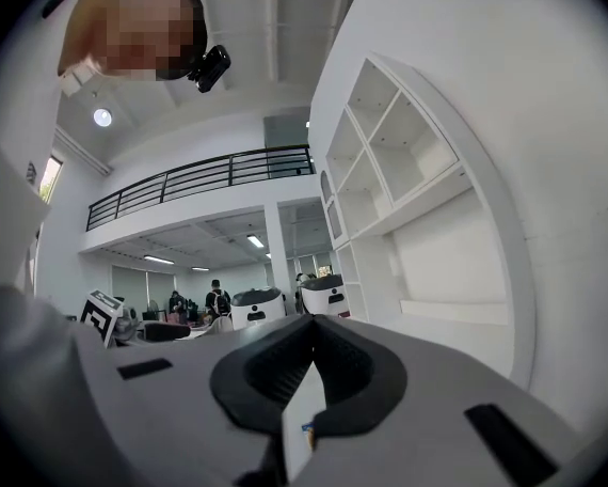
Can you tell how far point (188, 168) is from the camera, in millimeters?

~2689 millimeters

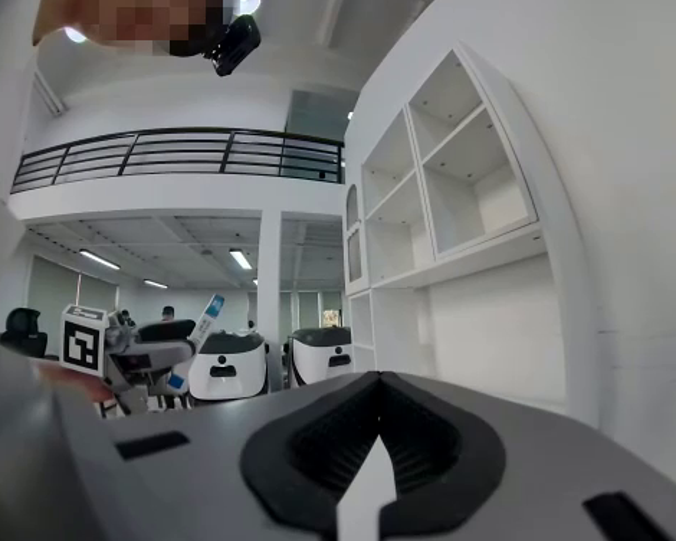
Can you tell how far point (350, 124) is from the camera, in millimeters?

~2566 millimeters

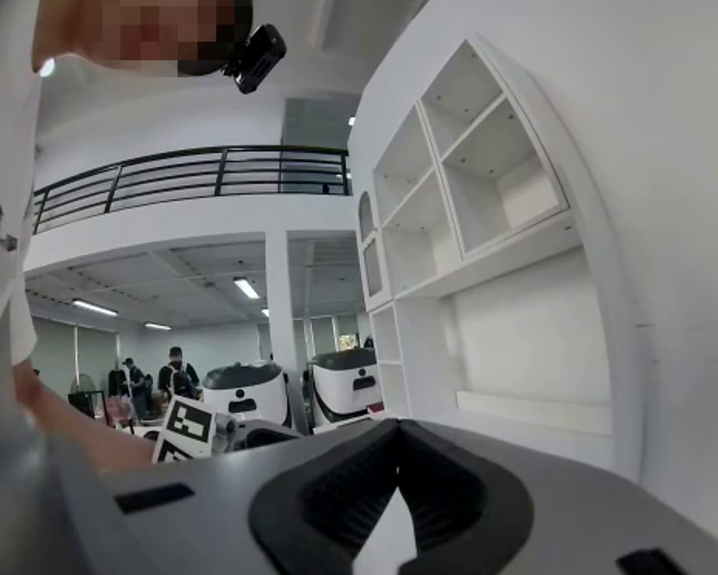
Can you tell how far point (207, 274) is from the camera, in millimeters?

~3395 millimeters

